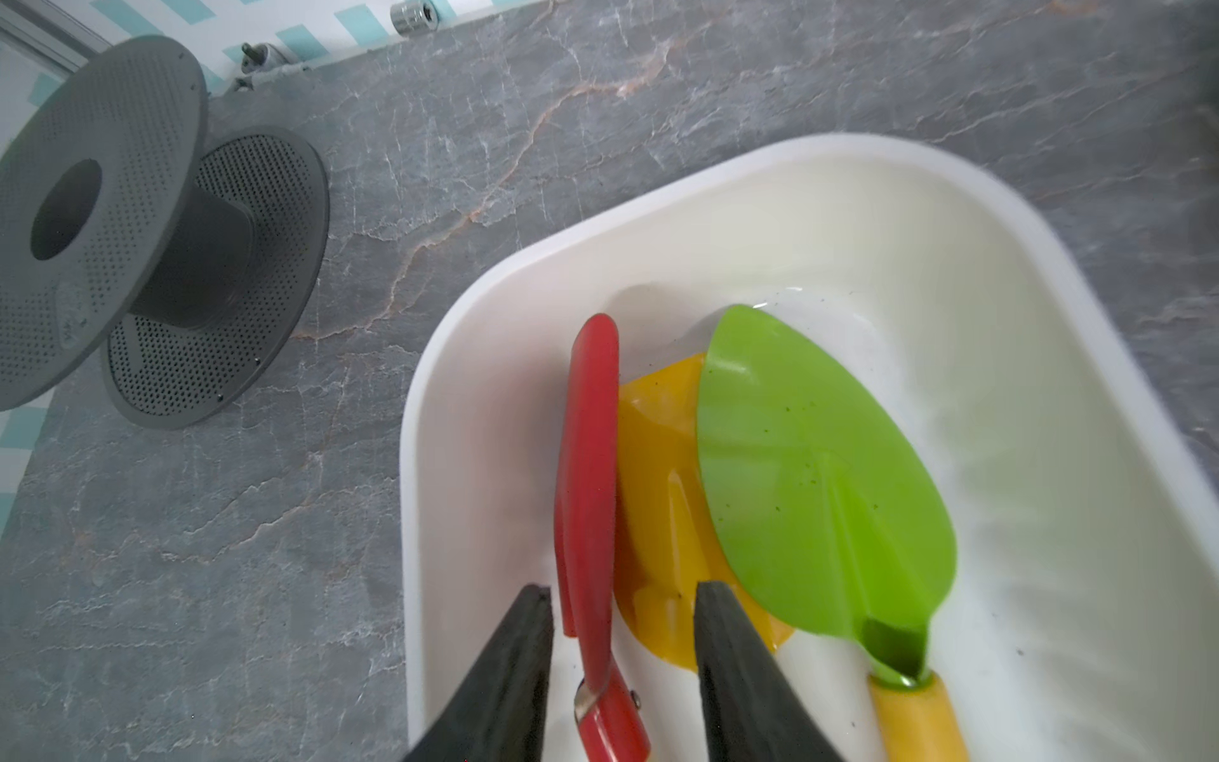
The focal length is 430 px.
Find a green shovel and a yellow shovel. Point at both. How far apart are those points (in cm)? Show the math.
Green shovel: pixel (810, 476), depth ≈ 12.0 cm
Yellow shovel: pixel (660, 476), depth ≈ 14.0 cm
Gap in the image plane ≈ 4.0 cm
Depth gap = 14.0 - 12.0 = 2.0 cm
Total distance = √(gap in the image plane² + depth gap²) = √(4.0² + 2.0²) = 4.5 cm
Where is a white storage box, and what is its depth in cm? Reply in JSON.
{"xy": [411, 502], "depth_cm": 11.2}
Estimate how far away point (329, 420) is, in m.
0.218
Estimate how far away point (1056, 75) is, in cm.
15.7
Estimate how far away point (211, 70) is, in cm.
34.3
